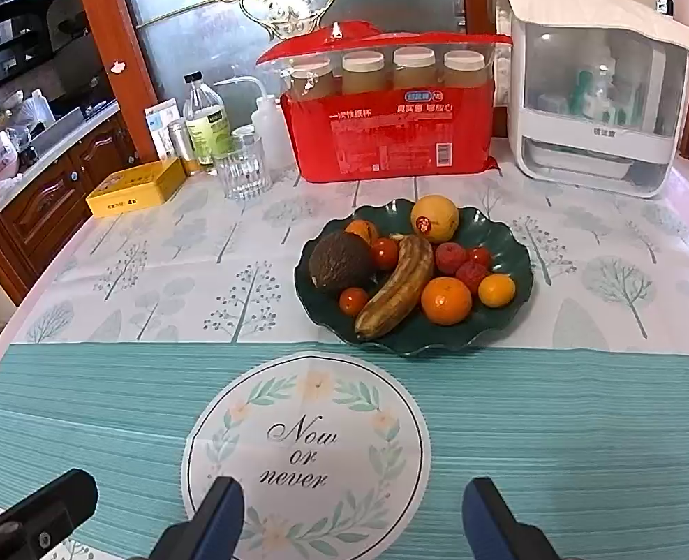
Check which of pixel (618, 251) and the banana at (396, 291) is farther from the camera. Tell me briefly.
Pixel (618, 251), I'd say.

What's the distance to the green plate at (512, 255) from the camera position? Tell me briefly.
16.8 inches, roughly.

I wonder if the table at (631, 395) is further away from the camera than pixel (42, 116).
No

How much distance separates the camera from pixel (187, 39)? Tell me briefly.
Estimated at 27.6 inches.

